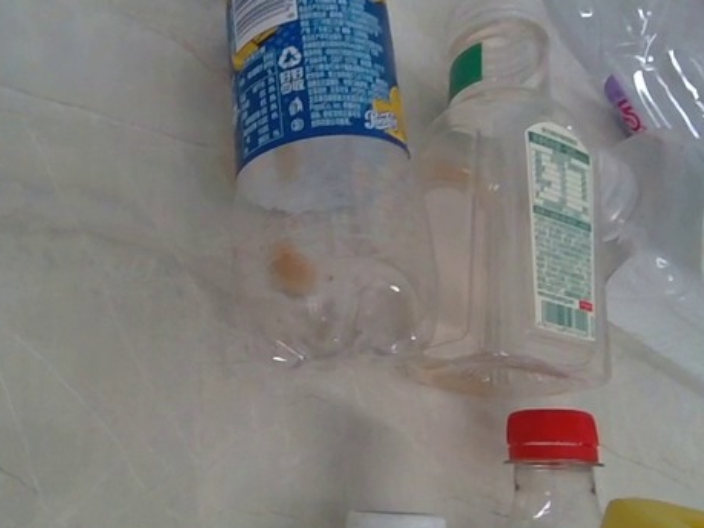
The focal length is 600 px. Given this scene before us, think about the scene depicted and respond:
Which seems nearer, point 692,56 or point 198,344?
point 198,344

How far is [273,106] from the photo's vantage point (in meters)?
0.182

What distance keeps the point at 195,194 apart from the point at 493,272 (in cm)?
10.6

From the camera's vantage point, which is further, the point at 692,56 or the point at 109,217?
the point at 692,56

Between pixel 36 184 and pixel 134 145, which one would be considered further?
pixel 134 145

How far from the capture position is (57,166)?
0.192 meters

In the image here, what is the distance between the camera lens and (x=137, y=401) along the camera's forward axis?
0.182 metres

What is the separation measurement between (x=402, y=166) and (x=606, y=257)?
0.109 metres

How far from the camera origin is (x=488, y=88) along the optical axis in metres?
0.242

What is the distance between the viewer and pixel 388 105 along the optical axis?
190 mm

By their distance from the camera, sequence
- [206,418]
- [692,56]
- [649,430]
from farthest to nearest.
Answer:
[692,56] > [649,430] > [206,418]

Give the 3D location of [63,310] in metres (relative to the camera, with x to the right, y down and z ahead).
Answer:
(-0.090, 0.014, 0.179)

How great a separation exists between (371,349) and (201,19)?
0.490 ft

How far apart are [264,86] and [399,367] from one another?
114 mm

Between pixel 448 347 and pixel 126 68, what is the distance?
5.96 inches

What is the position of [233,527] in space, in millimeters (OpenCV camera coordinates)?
(-38, 84, 185)

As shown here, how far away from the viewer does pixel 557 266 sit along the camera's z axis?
0.205 metres

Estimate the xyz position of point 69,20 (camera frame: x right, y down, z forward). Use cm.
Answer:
(-10.0, -8.6, 20.9)

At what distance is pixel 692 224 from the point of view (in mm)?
260

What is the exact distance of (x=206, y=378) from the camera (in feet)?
0.639

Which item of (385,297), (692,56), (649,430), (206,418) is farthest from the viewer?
(692,56)

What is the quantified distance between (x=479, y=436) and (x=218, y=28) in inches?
7.53

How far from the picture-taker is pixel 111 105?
207 millimetres
